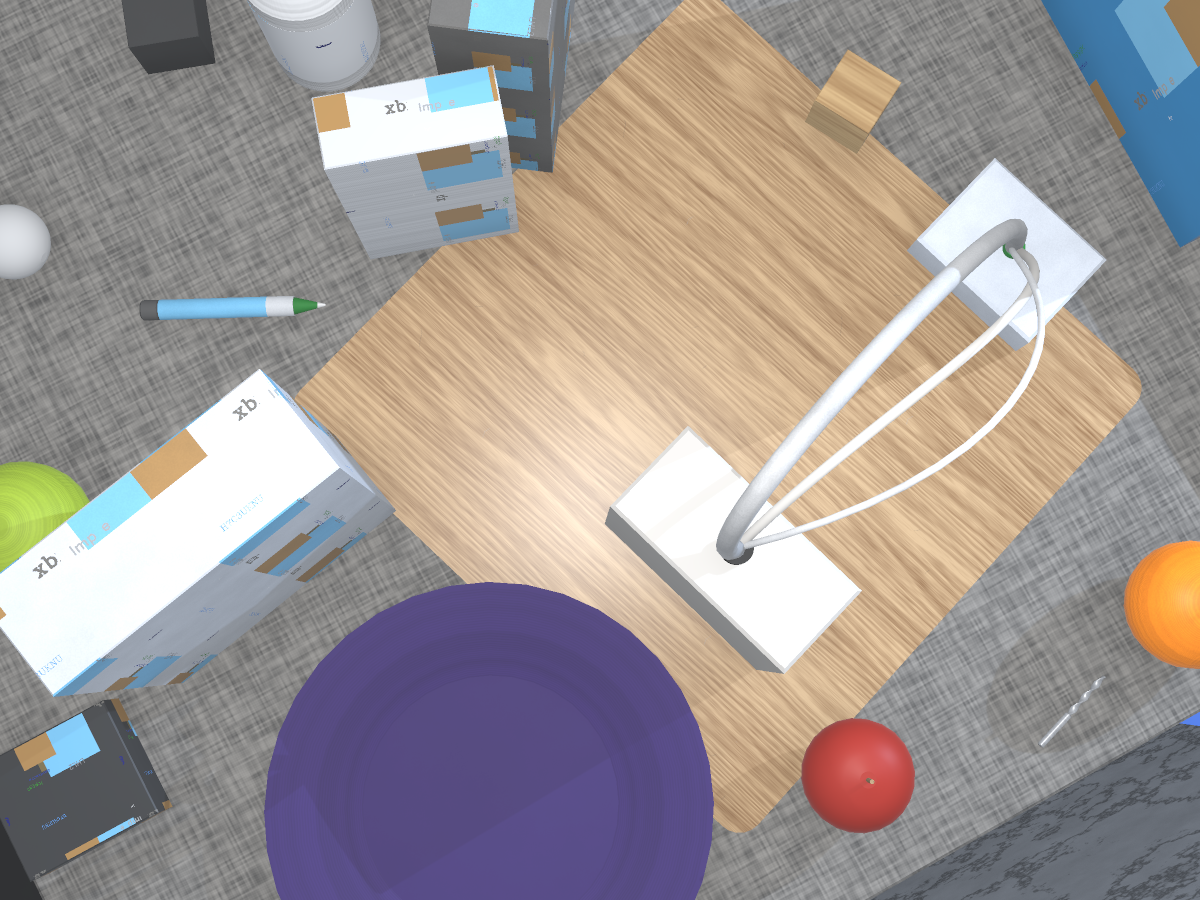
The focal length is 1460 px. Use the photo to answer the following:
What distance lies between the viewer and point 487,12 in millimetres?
706

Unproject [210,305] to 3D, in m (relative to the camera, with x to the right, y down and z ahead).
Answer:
(-0.234, -0.087, 0.878)

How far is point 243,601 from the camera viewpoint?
0.774 meters

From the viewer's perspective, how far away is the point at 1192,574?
81.8 cm

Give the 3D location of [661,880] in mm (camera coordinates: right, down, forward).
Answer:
(35, 247, 839)

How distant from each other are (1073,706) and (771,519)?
0.261 meters

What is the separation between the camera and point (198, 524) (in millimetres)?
654

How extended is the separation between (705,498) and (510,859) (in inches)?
9.92

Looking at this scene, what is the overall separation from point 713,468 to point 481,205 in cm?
20.6

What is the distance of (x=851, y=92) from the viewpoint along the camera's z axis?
0.877m

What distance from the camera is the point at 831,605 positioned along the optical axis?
2.483 ft

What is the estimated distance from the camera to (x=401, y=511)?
0.877 m

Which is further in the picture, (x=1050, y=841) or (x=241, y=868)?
(x=1050, y=841)

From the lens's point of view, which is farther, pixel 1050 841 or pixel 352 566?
pixel 1050 841

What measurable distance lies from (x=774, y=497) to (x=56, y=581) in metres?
0.418

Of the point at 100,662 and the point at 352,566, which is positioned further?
the point at 352,566

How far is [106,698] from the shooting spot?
33.82 inches

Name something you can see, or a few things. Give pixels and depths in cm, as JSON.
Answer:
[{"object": "cube", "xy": [852, 101], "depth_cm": 87.6}, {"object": "box", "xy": [420, 161], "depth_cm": 74.0}]
